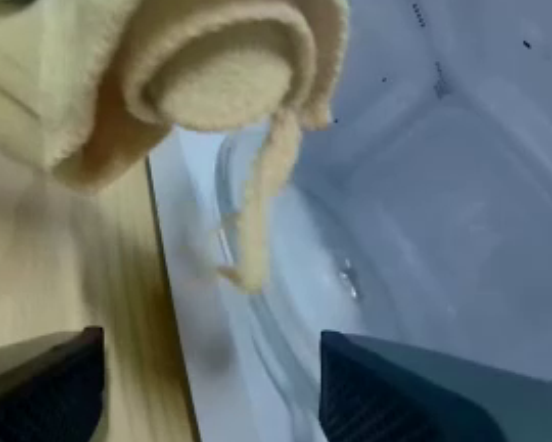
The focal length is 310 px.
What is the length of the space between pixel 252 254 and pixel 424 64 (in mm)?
299

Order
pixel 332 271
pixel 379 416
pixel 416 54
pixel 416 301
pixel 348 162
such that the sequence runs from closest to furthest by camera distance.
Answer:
pixel 379 416 → pixel 332 271 → pixel 416 54 → pixel 416 301 → pixel 348 162

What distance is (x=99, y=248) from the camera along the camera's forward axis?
0.13 m

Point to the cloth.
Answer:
[156, 25]

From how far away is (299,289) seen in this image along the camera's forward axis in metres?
0.17

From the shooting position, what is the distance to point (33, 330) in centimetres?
8.9

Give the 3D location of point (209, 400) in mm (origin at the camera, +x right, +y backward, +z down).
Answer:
(-22, -107, 67)

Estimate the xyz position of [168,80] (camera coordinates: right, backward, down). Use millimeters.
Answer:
(-23, -62, -32)

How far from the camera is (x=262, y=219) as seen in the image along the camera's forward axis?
85mm

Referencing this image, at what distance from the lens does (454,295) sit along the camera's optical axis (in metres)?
0.31

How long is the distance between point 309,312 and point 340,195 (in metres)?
0.21

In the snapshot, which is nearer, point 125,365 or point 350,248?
point 125,365

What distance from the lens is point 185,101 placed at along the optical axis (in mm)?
65

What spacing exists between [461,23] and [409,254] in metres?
0.23

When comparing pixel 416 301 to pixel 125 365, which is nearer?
pixel 125 365

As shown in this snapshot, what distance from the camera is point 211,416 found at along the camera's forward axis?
0.10 meters

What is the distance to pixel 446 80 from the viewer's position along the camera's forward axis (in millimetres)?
302

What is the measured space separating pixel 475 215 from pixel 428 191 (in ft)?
0.18
